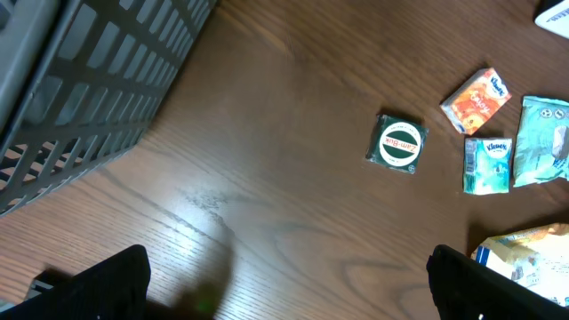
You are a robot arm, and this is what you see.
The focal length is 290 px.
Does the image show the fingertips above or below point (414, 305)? Above.
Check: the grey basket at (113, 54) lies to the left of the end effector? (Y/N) Y.
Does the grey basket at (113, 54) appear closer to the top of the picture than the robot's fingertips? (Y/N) Y.
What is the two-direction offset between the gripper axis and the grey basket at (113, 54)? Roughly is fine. 4in to the left, 2in up.
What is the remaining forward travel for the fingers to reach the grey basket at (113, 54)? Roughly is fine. 4in.
